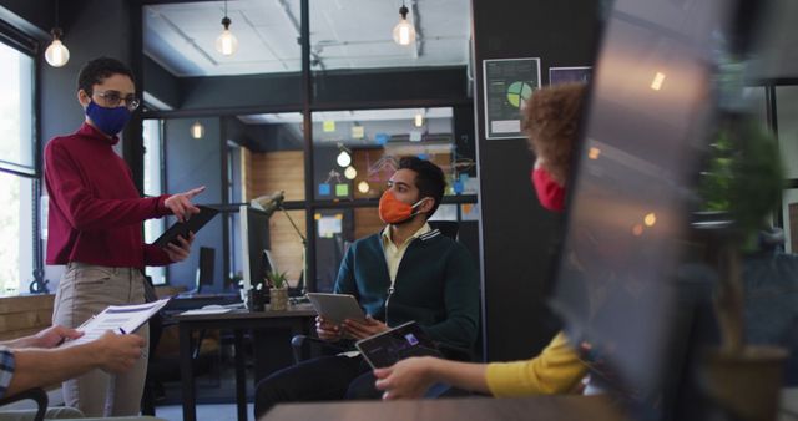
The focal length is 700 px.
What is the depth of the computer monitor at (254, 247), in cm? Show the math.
Endpoints: (248, 205), (248, 289)
True span ≈ 37.0 cm
Apparent span = 289 − 205 = 84 px
Depth = focal length × true span / apparent span = 700 × 37.0 / 84 = 308.3 cm
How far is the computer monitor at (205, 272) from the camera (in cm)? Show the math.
Endpoints: (203, 246), (201, 291)
True span ≈ 33.7 cm
Apparent span = √((203 − 201)² + (291 − 246)²) = 45 px
Depth = focal length × true span / apparent span = 700 × 33.7 / 45 = 524.2 cm
